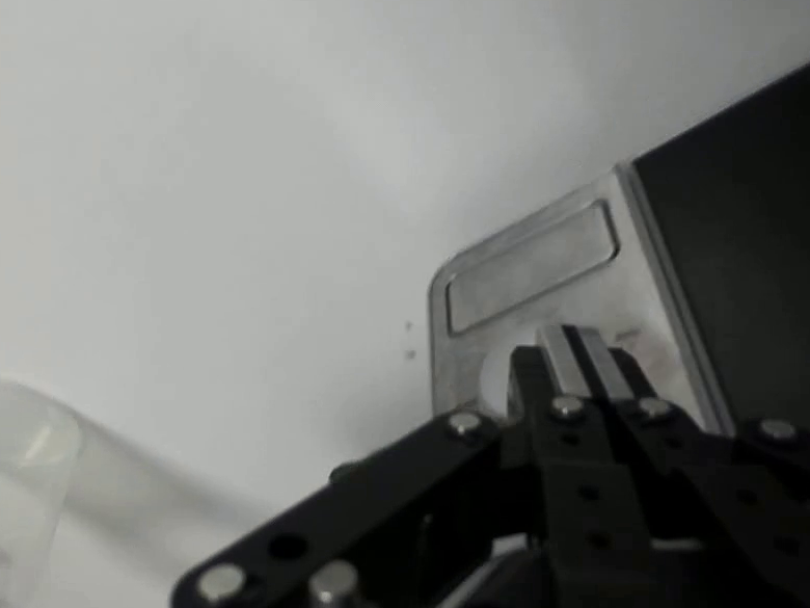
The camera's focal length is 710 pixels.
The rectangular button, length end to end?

0.061m.

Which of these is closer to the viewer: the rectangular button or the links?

The links.

